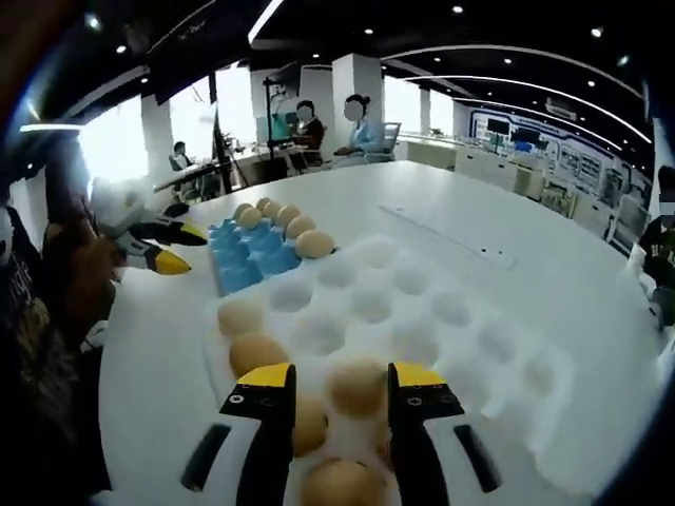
depth reading for the spot at (174,138) - 287.5 cm
greater camera distance (the spot at (440,258), the spot at (349,73)) - The spot at (349,73)
depth at the spot at (490,265) - 27.5 cm
nearer of the spot at (364,198) and the spot at (350,337) - The spot at (350,337)
measured depth of the spot at (452,109) - 547.1 cm
Distance (the spot at (440,258), the spot at (364,198)) - 28.2 cm
